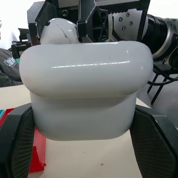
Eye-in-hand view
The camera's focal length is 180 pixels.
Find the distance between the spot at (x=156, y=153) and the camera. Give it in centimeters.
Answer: approximately 7.0 cm
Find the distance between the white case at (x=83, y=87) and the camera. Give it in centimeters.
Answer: approximately 7.2 cm
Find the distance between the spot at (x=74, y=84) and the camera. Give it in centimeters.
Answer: approximately 7.1 cm
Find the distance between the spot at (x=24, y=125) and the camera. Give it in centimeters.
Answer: approximately 7.3 cm
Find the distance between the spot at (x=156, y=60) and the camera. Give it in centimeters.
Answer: approximately 31.0 cm
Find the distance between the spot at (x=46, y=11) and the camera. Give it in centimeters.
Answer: approximately 12.5 cm
